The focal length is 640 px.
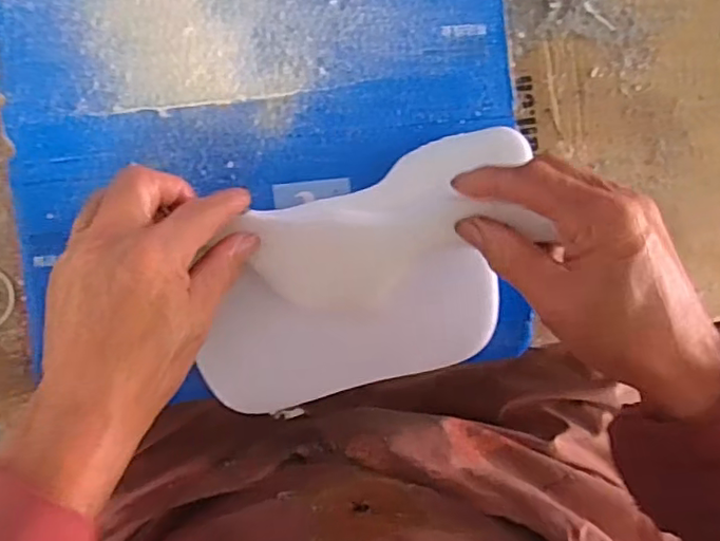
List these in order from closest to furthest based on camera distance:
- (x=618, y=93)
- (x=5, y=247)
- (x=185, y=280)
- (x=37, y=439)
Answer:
(x=37, y=439) → (x=185, y=280) → (x=5, y=247) → (x=618, y=93)

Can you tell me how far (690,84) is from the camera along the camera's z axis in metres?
0.41

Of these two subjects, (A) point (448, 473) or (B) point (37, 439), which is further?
(A) point (448, 473)

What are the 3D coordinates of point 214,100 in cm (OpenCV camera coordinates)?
(-8.5, -10.0, 37.4)

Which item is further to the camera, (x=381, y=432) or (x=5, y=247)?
(x=381, y=432)

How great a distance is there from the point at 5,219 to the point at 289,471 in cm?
23.1

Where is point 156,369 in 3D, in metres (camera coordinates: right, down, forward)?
(-0.092, 0.045, 0.288)

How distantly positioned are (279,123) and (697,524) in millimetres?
311

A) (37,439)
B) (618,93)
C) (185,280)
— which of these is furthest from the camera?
(618,93)

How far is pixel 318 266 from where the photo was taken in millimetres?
361

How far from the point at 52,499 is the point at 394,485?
0.20 m

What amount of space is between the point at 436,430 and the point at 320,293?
0.482 ft

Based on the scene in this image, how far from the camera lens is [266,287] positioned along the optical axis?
366mm

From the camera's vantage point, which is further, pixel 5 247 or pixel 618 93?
pixel 618 93

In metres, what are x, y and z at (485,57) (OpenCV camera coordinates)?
(0.077, -0.131, 0.391)

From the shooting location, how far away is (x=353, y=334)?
1.231 ft

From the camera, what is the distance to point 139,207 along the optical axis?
12.34 inches

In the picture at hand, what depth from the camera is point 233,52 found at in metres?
0.37

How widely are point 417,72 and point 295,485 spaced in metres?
0.27

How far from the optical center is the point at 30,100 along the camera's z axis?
0.36 meters

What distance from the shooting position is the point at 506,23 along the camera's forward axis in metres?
0.39

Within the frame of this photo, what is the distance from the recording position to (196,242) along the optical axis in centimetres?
31.3

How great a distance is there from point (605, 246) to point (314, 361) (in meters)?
0.18
